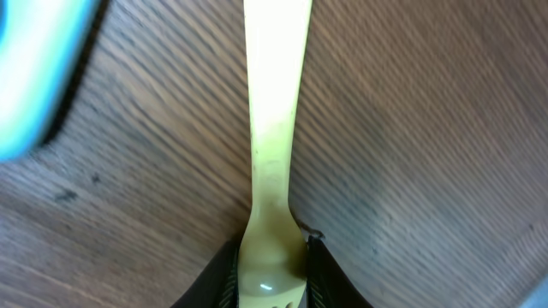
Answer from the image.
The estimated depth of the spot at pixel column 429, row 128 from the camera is 10.1 centimeters.
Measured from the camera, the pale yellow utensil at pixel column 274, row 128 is 8.6 centimeters away.
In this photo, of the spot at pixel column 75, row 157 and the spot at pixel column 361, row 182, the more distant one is the spot at pixel column 361, row 182.
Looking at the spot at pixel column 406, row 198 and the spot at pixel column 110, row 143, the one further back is the spot at pixel column 406, row 198.
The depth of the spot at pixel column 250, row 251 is 9.4 centimeters.
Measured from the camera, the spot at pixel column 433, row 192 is 10.9 centimeters away.
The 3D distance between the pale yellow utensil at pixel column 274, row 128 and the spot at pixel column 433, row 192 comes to 7.1 centimeters.
